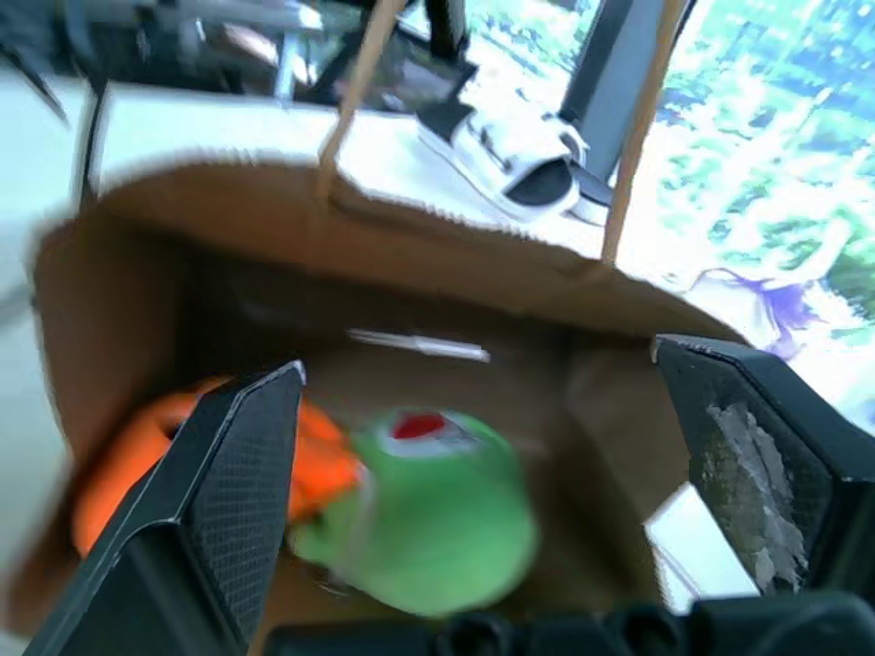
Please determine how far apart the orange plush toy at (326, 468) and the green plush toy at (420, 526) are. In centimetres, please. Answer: around 3.8 cm
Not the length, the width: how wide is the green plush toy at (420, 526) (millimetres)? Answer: around 66 mm
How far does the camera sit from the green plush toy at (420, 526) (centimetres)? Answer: around 18.5 cm
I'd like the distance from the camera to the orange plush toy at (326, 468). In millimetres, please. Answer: around 188 mm
